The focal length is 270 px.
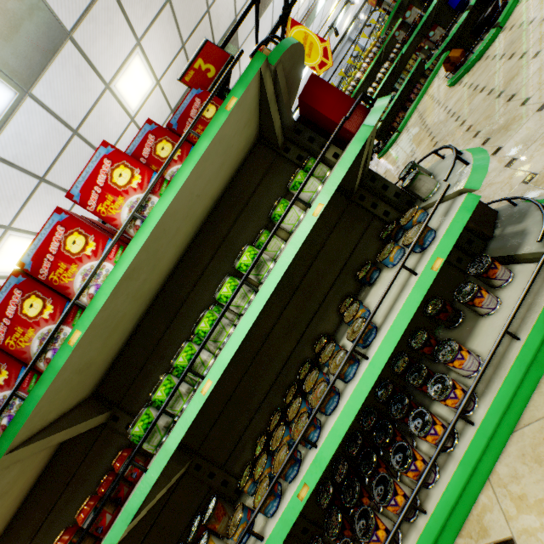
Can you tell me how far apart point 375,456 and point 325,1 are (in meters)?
15.4

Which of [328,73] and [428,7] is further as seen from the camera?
[328,73]

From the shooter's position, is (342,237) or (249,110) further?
(342,237)

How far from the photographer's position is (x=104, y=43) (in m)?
3.87

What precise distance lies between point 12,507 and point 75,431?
0.65m

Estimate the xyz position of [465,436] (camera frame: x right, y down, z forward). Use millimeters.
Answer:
(917, 780, 1290)

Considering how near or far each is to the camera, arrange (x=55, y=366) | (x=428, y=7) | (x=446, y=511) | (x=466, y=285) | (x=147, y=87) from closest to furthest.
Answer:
1. (x=55, y=366)
2. (x=446, y=511)
3. (x=466, y=285)
4. (x=147, y=87)
5. (x=428, y=7)

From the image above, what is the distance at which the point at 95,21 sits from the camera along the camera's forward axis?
142 inches

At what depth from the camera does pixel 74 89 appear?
386cm

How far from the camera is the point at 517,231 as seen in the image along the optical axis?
1717mm

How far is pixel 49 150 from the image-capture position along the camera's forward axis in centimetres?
404

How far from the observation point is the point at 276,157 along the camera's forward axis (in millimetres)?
1864

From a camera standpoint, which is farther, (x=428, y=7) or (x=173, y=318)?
(x=428, y=7)

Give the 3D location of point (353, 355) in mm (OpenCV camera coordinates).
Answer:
(397, 409, 1330)

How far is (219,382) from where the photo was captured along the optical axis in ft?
5.83

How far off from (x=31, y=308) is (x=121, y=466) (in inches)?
40.5

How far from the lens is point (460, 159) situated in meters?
1.46

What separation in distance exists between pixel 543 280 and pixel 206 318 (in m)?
1.69

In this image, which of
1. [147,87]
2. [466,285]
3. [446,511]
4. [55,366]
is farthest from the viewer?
[147,87]

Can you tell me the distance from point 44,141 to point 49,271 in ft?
13.0

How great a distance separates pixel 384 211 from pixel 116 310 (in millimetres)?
1727

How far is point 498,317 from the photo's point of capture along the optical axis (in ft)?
4.89

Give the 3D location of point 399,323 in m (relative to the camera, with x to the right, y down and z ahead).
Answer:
(0.58, 0.24, 1.24)
